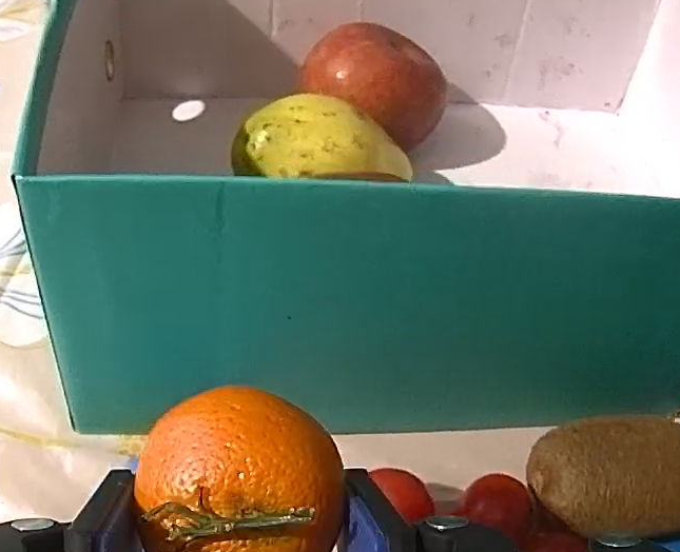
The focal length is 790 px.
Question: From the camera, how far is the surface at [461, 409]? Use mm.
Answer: 257 millimeters.

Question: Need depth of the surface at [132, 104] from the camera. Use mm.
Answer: 382 millimeters.

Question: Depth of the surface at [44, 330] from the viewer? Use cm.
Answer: 27.5 centimeters.

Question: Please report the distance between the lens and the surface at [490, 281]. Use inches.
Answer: 8.3 inches.

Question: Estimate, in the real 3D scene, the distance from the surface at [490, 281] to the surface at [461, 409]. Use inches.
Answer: 2.5 inches.

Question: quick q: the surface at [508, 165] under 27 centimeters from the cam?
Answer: No.

